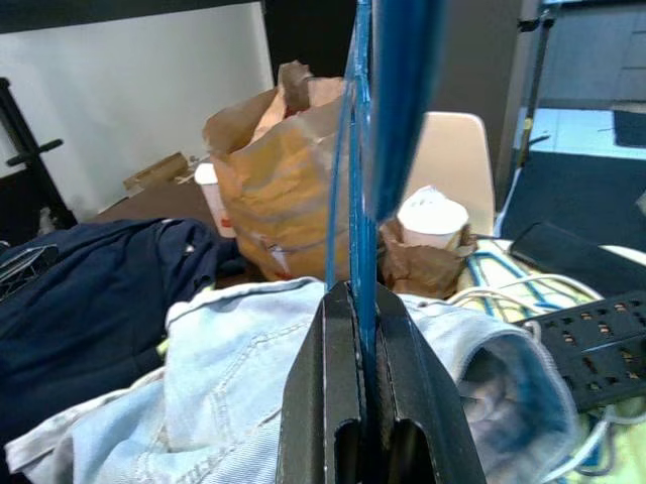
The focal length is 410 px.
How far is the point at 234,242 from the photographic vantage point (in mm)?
593

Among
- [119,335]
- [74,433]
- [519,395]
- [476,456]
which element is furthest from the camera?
[119,335]

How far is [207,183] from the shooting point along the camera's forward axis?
67.3cm

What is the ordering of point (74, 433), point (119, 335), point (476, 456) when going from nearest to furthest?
point (476, 456) → point (74, 433) → point (119, 335)

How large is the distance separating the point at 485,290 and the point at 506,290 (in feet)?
0.114

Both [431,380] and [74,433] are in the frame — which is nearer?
[431,380]

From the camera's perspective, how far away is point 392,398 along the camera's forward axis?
0.067 meters

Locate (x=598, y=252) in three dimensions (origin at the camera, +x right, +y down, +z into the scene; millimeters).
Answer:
(370, 23, 550)

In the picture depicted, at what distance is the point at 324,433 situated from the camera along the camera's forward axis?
0.064m

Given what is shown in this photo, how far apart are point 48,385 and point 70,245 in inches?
7.29

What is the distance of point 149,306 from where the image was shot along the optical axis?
18.51 inches

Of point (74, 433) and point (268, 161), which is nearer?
point (74, 433)

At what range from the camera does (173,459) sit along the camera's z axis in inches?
8.04

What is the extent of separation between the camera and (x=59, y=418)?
0.298m

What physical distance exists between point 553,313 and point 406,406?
38.8 cm

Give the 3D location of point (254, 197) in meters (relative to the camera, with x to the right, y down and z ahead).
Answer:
(-0.074, -0.043, 0.465)

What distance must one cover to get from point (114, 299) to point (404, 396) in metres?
0.453

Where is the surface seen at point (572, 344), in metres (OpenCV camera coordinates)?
(0.223, 0.096, 0.365)

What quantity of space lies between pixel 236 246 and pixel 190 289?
3.94 inches

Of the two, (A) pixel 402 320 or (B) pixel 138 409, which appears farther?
(B) pixel 138 409

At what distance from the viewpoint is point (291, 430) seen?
67 mm

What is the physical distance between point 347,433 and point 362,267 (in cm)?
2.9

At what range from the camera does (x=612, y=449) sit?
0.341 metres
